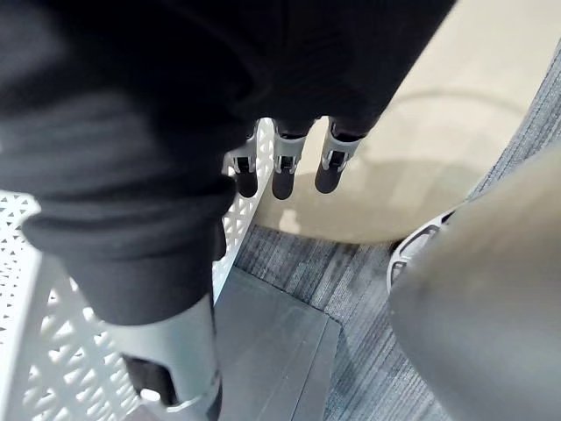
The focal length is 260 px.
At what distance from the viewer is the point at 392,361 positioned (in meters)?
0.546

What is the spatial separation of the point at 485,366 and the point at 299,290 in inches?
17.11

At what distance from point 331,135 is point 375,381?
598 mm

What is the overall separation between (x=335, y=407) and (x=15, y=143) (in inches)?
27.90

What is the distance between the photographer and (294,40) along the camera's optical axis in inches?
2.00

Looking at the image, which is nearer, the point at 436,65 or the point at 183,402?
the point at 183,402

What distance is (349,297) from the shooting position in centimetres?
55.6

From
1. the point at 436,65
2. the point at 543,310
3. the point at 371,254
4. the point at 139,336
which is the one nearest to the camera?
the point at 139,336

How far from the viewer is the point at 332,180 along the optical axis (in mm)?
175

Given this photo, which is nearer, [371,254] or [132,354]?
[132,354]

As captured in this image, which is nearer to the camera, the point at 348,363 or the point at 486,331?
the point at 486,331

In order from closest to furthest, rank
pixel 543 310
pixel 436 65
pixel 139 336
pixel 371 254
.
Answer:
pixel 139 336 → pixel 543 310 → pixel 436 65 → pixel 371 254

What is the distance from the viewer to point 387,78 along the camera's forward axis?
71mm

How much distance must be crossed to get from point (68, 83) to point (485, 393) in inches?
8.54

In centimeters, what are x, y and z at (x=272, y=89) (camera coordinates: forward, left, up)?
(6.0, 0.0, 3.0)

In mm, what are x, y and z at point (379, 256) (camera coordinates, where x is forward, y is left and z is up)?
(535, -215, -72)

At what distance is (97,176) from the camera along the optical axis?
0.142ft

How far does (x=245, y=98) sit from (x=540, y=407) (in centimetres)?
18.3

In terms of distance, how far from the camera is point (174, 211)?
0.168 ft

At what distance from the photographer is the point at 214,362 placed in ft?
0.260

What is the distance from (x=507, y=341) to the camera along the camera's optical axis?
0.137m

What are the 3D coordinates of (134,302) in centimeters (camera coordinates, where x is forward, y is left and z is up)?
(5.9, 3.0, -1.8)
